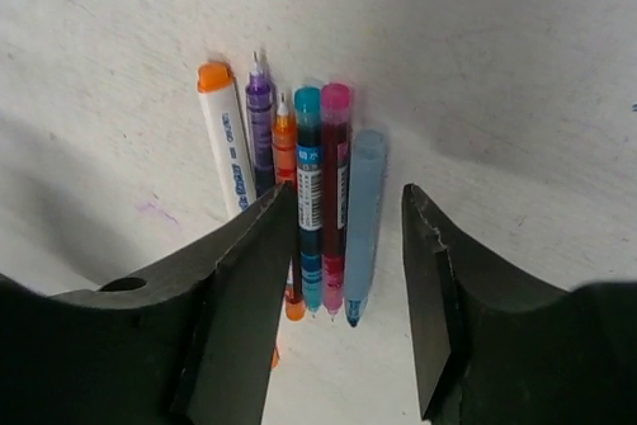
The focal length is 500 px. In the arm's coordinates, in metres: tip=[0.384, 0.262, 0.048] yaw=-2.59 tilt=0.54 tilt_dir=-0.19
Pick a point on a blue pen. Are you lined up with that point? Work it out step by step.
Blue pen: pixel (369, 151)
Where the gripper would land: (375, 160)
Error right in the picture ≈ -0.002 m
Error up in the picture ≈ 0.002 m
Picture right, in the arm's axes = (cos(yaw), sin(yaw)) = (cos(-2.59), sin(-2.59)) = (-0.852, -0.524)
Picture up, in the arm's axes = (-sin(yaw), cos(yaw)) = (0.524, -0.852)
Move = error right × picture right + error up × picture up = -0.002 × (-0.852, -0.524) + 0.002 × (0.524, -0.852) = (0.003, -0.001) m
Goal = tip + move = (0.384, 0.262) + (0.003, -0.001) = (0.387, 0.261) m
Length of the move = √(0.003² + (-0.001)²) = 0.003 m
Lined up (within 0.02 m)? 0.003 < 0.02, so yes
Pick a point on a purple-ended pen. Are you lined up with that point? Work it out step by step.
Purple-ended pen: pixel (259, 89)
Where the gripper would land: (375, 160)
Error right in the picture ≈ -0.044 m
Error up in the picture ≈ 0.018 m
Picture right, in the arm's axes = (cos(yaw), sin(yaw)) = (cos(-2.59), sin(-2.59)) = (-0.852, -0.524)
Picture up, in the arm's axes = (-sin(yaw), cos(yaw)) = (0.524, -0.852)
Move = error right × picture right + error up × picture up = -0.044 × (-0.852, -0.524) + 0.018 × (0.524, -0.852) = (0.047, 0.008) m
Goal = tip + move = (0.384, 0.262) + (0.047, 0.008) = (0.431, 0.270) m
Length of the move = √(0.047² + 0.008²) = 0.048 m
Lined up (within 0.02 m)? 0.048 ≥ 0.02, so no
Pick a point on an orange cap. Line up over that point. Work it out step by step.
Orange cap: pixel (213, 72)
Where the gripper would land: (375, 160)
Error right in the picture ≈ -0.062 m
Error up in the picture ≈ 0.021 m
Picture right, in the arm's axes = (cos(yaw), sin(yaw)) = (cos(-2.59), sin(-2.59)) = (-0.852, -0.524)
Picture up, in the arm's axes = (-sin(yaw), cos(yaw)) = (0.524, -0.852)
Move = error right × picture right + error up × picture up = -0.062 × (-0.852, -0.524) + 0.021 × (0.524, -0.852) = (0.064, 0.015) m
Goal = tip + move = (0.384, 0.262) + (0.064, 0.015) = (0.448, 0.277) m
Length of the move = √(0.064² + 0.015²) = 0.066 m
Lined up before moving (within 0.02 m)? 0.066 ≥ 0.02, so no
